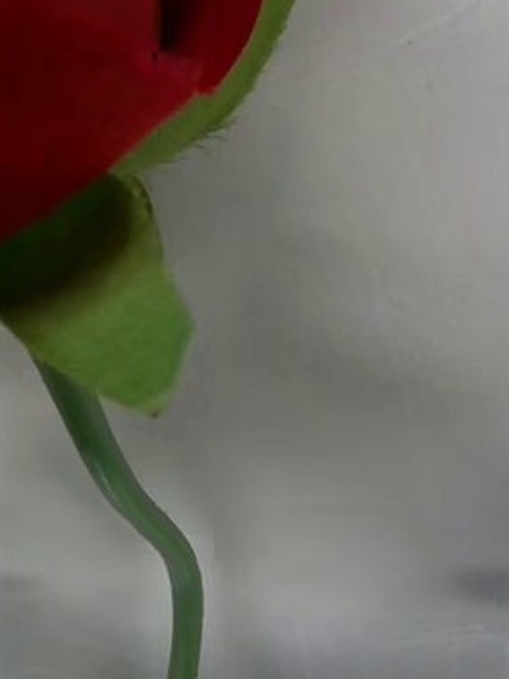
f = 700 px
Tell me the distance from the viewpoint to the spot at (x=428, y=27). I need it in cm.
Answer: 8.8 cm.
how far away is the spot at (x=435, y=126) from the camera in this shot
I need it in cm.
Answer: 9.2 cm.
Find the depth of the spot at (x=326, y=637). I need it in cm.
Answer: 11.5 cm.
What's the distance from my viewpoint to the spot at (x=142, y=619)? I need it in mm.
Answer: 116 mm.
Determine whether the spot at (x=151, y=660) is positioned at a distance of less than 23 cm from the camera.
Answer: Yes.
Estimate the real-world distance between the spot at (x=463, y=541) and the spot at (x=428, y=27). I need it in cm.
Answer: 7.5 cm.
